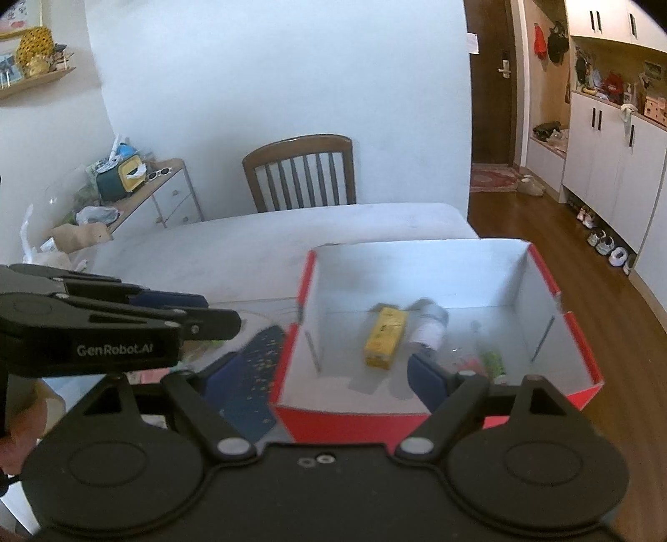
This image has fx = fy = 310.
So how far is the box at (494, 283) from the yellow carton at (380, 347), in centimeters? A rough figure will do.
The vector from the box at (494, 283) to the yellow carton at (380, 347) has a length of 18 cm.
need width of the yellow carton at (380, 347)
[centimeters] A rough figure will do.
A gripper closing on the yellow carton at (380, 347) needs an opening of about 3 cm.
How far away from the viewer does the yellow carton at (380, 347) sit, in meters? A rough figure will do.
The camera sees the yellow carton at (380, 347) at a depth of 0.34 m.
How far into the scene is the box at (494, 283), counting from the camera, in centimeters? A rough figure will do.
Looking through the camera, the box at (494, 283) is about 37 cm away.
